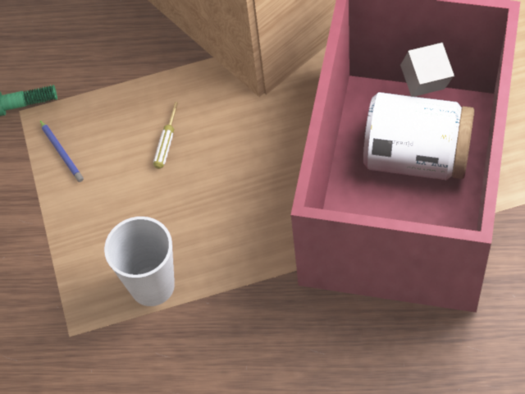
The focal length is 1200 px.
In the real scene, the jar seen at (417, 136) and pixel (412, 203) are separated by 0.1 m, point to point.
The vector from the cube seen at (426, 70) to pixel (1, 128) has a length of 0.5 m.
Seen from the camera, pixel (467, 233) lies at a depth of 1.2 m.
The actual distance between pixel (467, 233) and the cup seen at (142, 256) is close to 0.4 m.
In this image, the depth of the jar seen at (417, 136) is roughly 1.3 m.
The depth at the cube seen at (426, 70) is 1.3 m.
The 3D distance between the bolt seen at (26, 98) and pixel (359, 39) comes to 0.4 m.
The camera is separated from the bolt seen at (26, 98) by 1.5 m.
